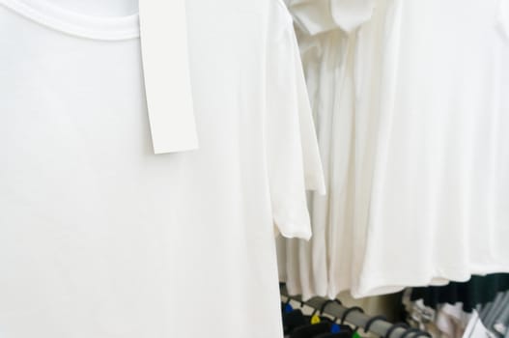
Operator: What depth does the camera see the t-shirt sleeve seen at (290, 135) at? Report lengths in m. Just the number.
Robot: 0.475
